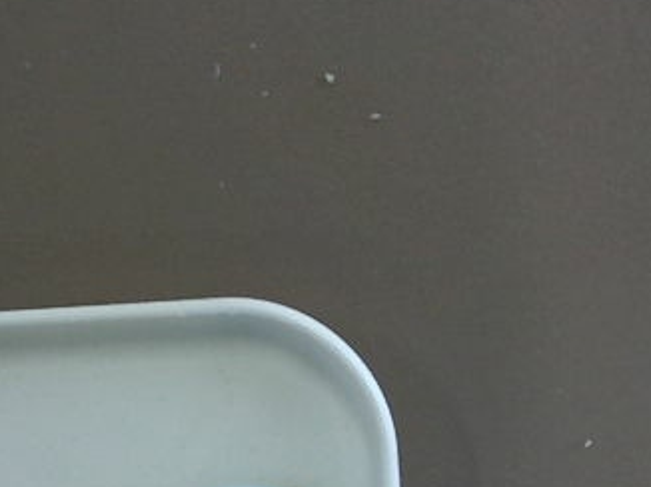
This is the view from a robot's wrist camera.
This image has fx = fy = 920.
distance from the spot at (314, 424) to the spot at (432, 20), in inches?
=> 4
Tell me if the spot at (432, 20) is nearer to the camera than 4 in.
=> no
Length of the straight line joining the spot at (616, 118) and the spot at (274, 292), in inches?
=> 3
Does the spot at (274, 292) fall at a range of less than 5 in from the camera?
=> no
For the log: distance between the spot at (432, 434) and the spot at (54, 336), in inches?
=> 4
